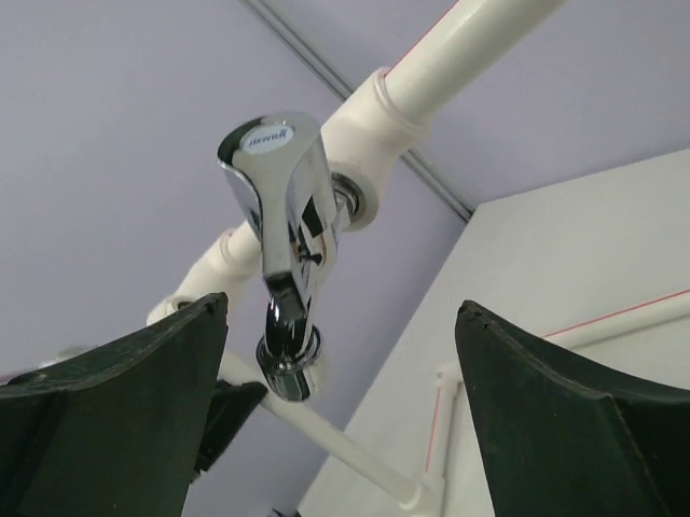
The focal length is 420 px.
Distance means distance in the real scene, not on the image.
Q: distance between pixel (55,374) and pixel (534,325)? Answer: About 580 millimeters
In terms of distance from the camera, does pixel (516,78) exceed pixel (256,319)? Answer: Nope
Please tell me the depth of pixel (534,325) as seen from the camera. Answer: About 566 millimeters
Please estimate how far pixel (378,225) lies from pixel (334,360). Answer: About 289 millimeters
What distance separates pixel (334,360) from the camera? Answer: About 829 millimeters
What distance is pixel (378,225) from the camera at? Answer: About 884 millimeters
Find the distance between pixel (513,449) and the camera. Answer: About 98 millimeters
